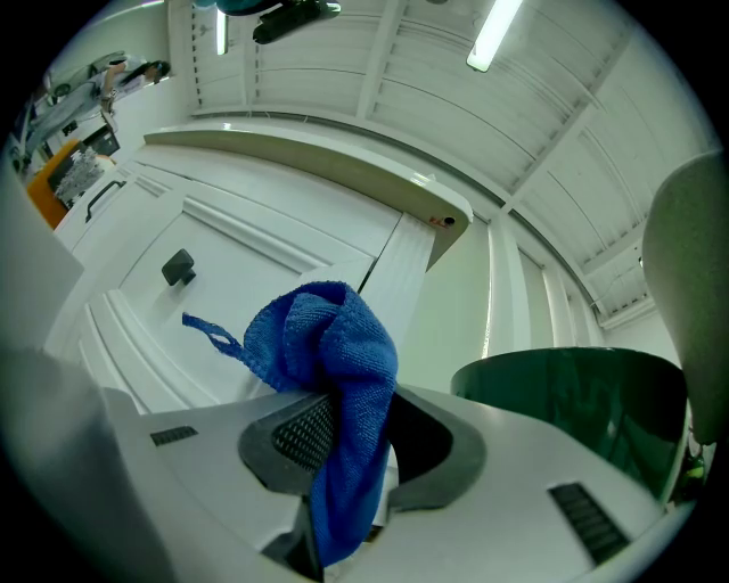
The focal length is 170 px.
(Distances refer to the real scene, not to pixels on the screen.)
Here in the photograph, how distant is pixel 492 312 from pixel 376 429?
1.388 m

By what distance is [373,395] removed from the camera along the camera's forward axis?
0.082 metres

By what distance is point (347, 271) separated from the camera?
0.154 meters

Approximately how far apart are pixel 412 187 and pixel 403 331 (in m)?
0.171

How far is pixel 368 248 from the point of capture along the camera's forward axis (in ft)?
0.562

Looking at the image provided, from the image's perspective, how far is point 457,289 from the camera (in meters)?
1.131

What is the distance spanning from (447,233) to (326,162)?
0.625ft

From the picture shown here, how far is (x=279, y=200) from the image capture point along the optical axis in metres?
0.174

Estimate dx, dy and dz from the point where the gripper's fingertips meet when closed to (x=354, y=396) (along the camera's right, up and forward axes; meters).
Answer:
(0.003, 0.002, -0.024)

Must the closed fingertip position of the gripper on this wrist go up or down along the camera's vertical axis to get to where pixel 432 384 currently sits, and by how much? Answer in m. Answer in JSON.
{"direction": "down", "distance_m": 0.401}

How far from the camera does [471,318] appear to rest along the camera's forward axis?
42.00 inches

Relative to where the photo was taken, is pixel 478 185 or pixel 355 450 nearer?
pixel 355 450

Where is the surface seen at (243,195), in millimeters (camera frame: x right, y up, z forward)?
(-148, 127, 168)

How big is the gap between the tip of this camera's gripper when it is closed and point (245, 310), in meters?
0.101

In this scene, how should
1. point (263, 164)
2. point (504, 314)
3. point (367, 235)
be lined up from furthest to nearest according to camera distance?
1. point (504, 314)
2. point (263, 164)
3. point (367, 235)

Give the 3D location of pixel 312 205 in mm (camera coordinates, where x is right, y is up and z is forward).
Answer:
(-59, 108, 182)

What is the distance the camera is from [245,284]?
0.133 metres

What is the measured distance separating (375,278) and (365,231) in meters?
0.060

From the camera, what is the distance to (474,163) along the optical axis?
1.442m

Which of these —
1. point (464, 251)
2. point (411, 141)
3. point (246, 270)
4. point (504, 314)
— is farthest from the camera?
point (411, 141)

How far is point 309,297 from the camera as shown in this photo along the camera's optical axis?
0.098 m

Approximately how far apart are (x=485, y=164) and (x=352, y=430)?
97.40 inches

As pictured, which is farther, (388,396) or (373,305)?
(373,305)

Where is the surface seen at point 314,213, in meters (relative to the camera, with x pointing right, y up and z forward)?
(-0.054, 0.095, 0.177)

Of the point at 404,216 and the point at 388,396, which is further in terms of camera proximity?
the point at 404,216

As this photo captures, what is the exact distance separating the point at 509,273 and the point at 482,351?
665 millimetres

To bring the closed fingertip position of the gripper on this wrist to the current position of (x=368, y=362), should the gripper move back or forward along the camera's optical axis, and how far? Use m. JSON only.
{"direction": "back", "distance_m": 0.022}
